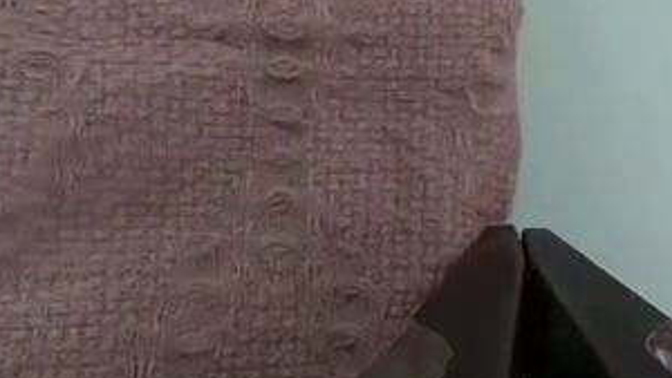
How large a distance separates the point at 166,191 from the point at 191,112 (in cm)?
1.2

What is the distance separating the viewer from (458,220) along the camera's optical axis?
0.360 ft

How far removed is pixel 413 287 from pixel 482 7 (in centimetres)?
4.8

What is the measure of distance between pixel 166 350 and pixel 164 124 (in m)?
0.032

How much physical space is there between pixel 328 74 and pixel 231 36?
0.016 metres

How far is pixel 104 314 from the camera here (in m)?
0.103

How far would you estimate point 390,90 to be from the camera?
114mm

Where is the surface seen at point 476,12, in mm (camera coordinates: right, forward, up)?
(23, 117, 29)

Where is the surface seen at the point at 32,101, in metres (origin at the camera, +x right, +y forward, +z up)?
(-0.042, 0.108, 0.012)

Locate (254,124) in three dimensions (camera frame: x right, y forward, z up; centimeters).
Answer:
(-1.2, 11.1, 1.0)

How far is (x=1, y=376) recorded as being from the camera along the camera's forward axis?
10.1cm

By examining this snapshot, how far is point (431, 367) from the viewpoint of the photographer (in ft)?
0.214

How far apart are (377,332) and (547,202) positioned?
3.9cm

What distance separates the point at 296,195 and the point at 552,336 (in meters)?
0.044

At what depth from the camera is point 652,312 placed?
7.4 cm

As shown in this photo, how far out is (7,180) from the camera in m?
0.106

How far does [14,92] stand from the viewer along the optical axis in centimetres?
10.8

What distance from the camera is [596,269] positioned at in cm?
8.7
